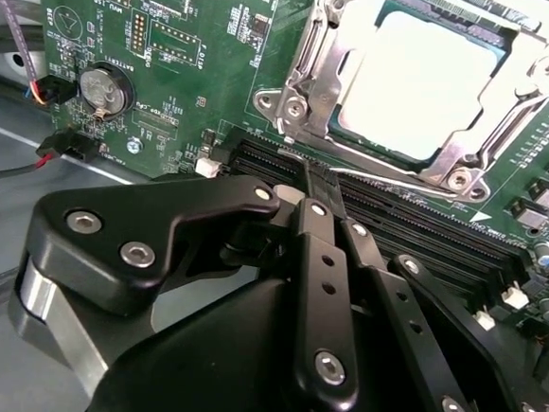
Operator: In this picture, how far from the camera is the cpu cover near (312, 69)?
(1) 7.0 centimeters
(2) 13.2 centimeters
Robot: 2
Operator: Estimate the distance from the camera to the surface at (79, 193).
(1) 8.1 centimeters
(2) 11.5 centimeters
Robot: 1
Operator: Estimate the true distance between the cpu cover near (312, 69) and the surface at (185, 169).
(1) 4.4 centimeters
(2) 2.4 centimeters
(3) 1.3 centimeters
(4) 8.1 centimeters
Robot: 4
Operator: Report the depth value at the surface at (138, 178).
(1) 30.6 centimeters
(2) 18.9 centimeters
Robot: 2
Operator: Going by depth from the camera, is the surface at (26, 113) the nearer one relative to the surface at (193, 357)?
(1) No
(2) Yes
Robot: 1
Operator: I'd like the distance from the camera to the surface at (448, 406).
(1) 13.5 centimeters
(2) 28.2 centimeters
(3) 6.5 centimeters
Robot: 3
